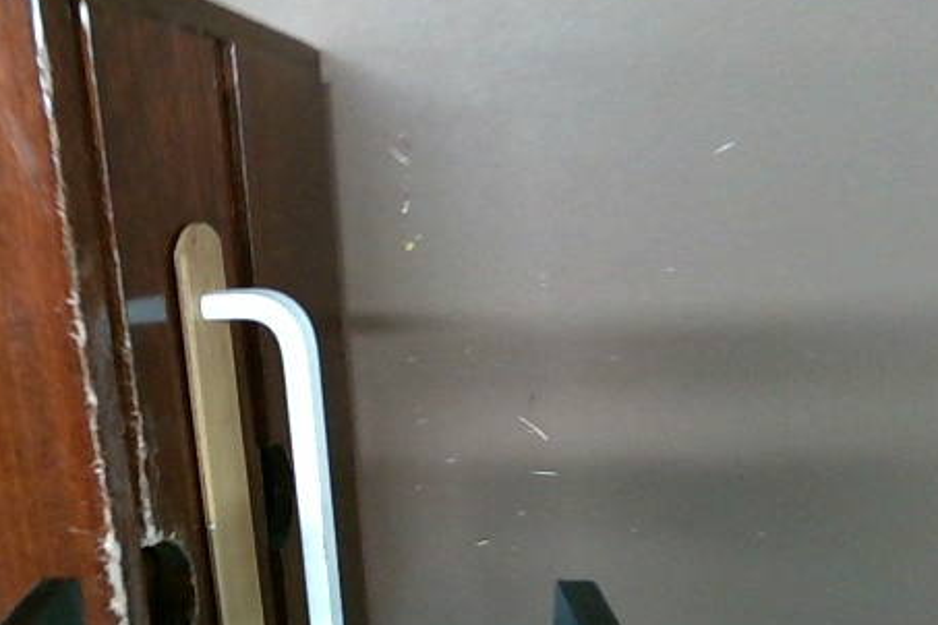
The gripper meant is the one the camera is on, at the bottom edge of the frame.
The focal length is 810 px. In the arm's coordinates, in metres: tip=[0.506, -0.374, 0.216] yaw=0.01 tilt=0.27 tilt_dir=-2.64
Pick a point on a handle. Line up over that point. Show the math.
Handle: pixel (311, 489)
Spot straight below the gripper: (463, 339)
Offset right in the picture ≈ -0.023 m
Offset up in the picture ≈ -0.005 m
Picture right, in the arm's axes = (cos(yaw), sin(yaw)) = (cos(0.01), sin(0.01)) = (1.000, 0.010)
Picture up, in the arm's axes = (-sin(yaw), cos(yaw)) = (-0.010, 1.000)
Move = offset right × picture right + offset up × picture up = -0.023 × (1.000, 0.010) + (-0.005) × (-0.010, 1.000) = (-0.023, -0.005) m
Goal = tip + move = (0.506, -0.374) + (-0.023, -0.005) = (0.483, -0.379) m
Distance to move = √((-0.023)² + (-0.005)²) = 0.024 m
Lined up before moving (within 0.02 m)? 0.024 ≥ 0.02, so no
